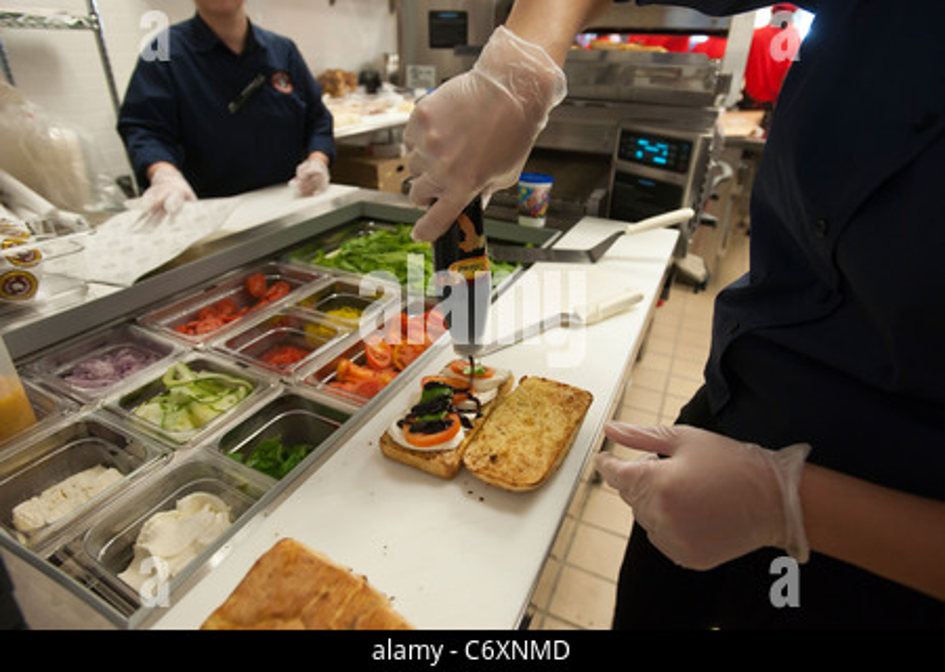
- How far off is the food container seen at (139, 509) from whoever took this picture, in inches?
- About 19.0 inches
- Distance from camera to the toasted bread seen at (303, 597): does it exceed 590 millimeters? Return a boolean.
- False
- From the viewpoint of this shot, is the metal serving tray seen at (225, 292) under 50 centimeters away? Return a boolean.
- False
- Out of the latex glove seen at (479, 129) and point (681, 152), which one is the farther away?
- Point (681, 152)
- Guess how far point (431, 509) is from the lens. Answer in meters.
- About 0.434 meters
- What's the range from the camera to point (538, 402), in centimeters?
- About 51.1 centimeters
